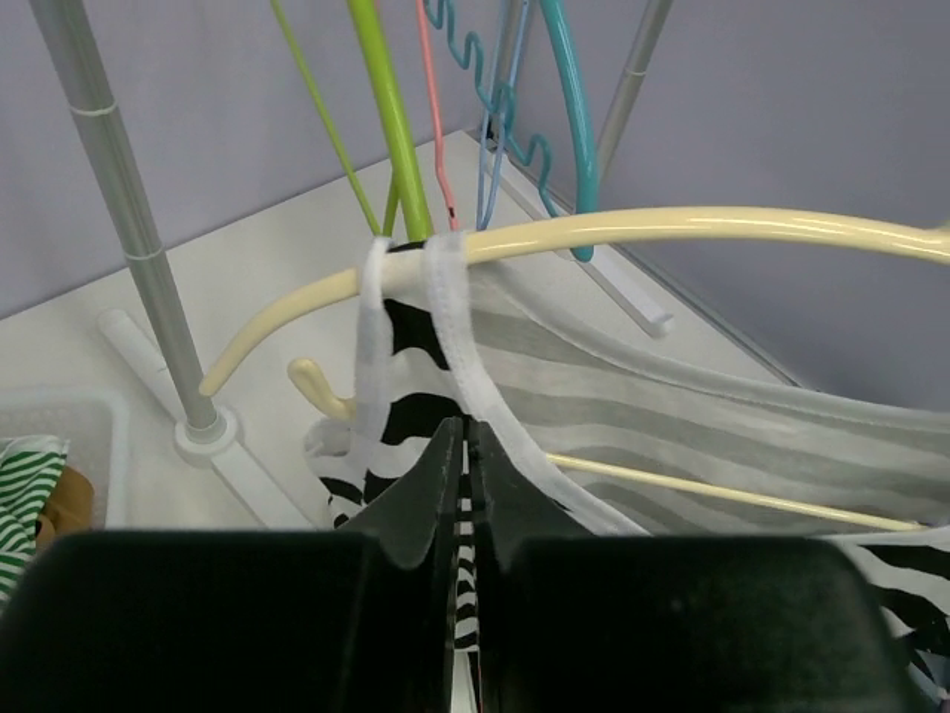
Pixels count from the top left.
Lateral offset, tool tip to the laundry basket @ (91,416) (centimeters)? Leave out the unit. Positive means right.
-31.4
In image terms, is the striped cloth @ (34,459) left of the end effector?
yes
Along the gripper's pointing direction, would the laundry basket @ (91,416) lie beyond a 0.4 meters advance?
no
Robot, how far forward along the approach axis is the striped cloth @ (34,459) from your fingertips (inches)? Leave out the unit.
5.4
